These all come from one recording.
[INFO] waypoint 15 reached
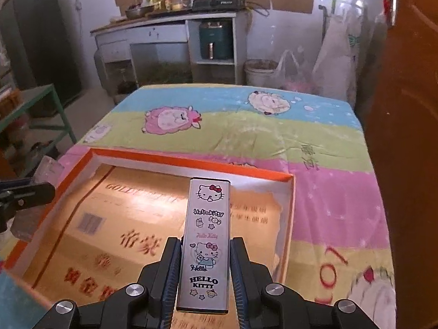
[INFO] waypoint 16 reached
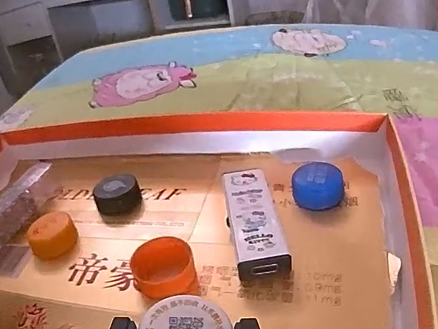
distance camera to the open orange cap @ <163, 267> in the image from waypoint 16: 193 millimetres
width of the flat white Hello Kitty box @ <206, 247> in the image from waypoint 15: 23 millimetres
